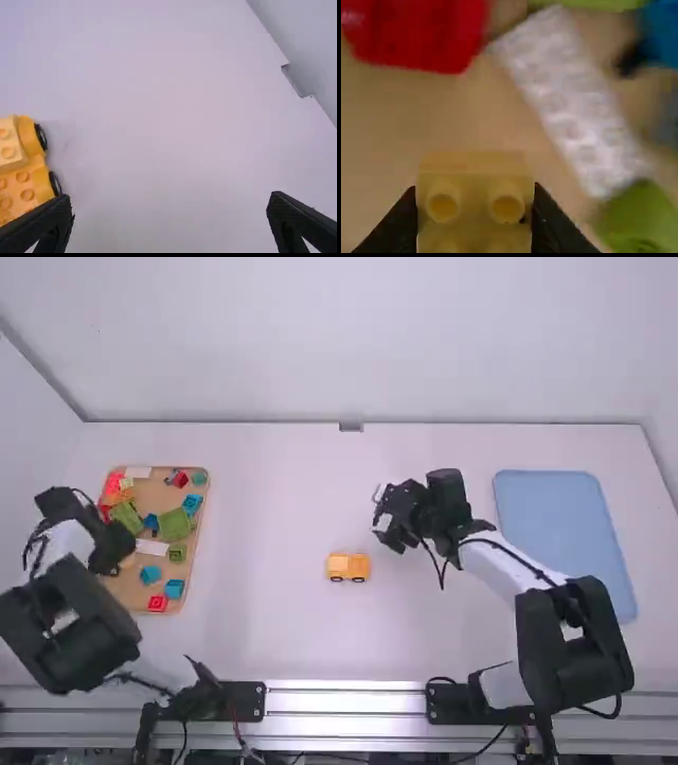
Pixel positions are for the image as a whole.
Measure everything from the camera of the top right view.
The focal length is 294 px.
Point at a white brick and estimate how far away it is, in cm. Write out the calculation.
Pixel: (572, 99)
Opposite edges: (543, 125), (607, 84)
Apparent size = √((607 − 543)² + (125 − 84)²) = 76 px
Real size ≈ 4.2 cm
Distance from the camera = focal length × real size ÷ apparent size = 294 × 4.2 ÷ 76 = 16.2 cm
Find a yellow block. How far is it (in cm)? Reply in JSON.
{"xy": [473, 215], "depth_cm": 7.7}
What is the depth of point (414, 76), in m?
0.150
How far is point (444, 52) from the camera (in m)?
0.124
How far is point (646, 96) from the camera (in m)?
0.159
